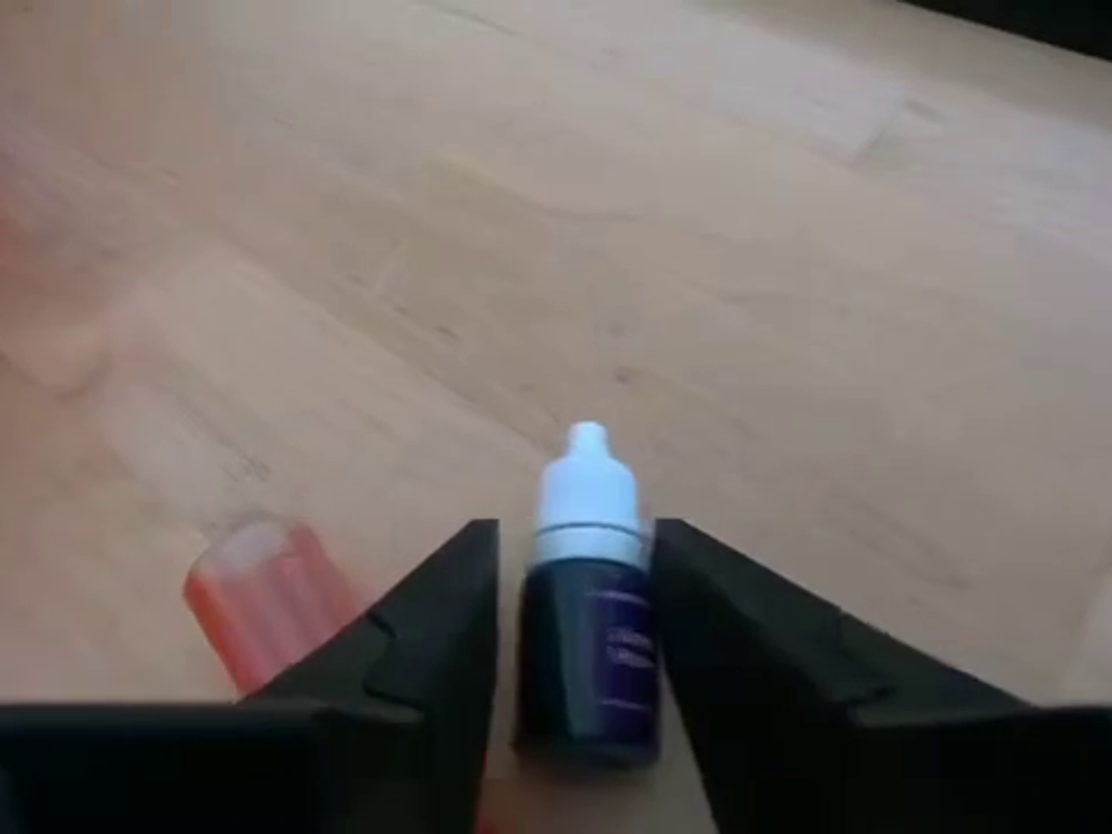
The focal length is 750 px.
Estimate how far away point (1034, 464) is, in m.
0.12
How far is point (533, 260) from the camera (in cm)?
15.0
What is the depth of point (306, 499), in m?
0.13
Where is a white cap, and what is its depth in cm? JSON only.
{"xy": [591, 529], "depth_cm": 10.5}
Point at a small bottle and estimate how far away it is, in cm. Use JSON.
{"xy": [584, 649], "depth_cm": 9.6}
